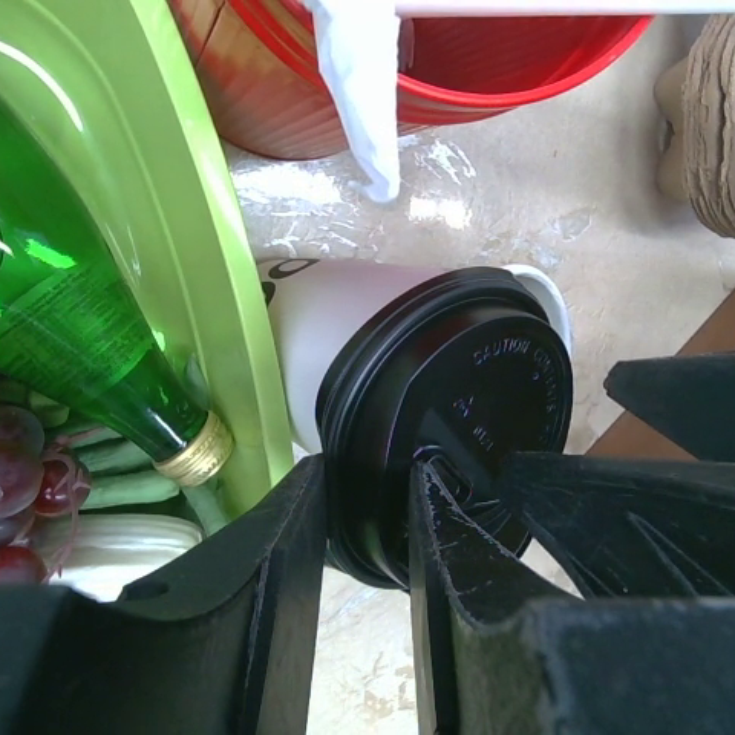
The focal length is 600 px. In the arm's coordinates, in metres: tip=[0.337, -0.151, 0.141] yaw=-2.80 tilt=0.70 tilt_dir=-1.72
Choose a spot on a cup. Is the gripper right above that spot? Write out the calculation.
Cup: at (443, 366)
Going straight down, the gripper lands at: (367, 470)
Gap right in the image ≈ 0.016 m
Gap up in the image ≈ 0.026 m
Image right, in the arm's axes = (cos(yaw), sin(yaw)) = (cos(-2.80), sin(-2.80)) = (-0.942, -0.335)
Image up, in the arm's axes = (-sin(yaw), cos(yaw)) = (0.335, -0.942)
Move = gap right · image right + gap up · image up = 0.016 · (-0.942, -0.335) + 0.026 · (0.335, -0.942) = (-0.006, -0.030) m
New position = tip + move = (0.337, -0.151) + (-0.006, -0.030) = (0.331, -0.181) m
Length of the move = √((-0.006)² + (-0.030)²) = 0.031 m
Lined up (within 0.02 m)? 0.031 ≥ 0.02, so no
